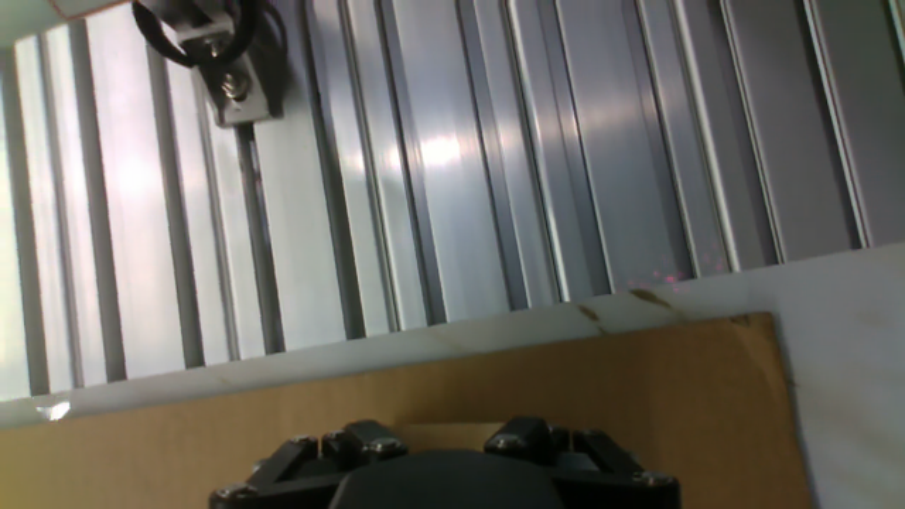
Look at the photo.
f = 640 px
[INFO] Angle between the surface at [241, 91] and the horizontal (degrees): 23
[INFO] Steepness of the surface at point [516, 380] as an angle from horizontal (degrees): 0
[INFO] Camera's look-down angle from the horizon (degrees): 82
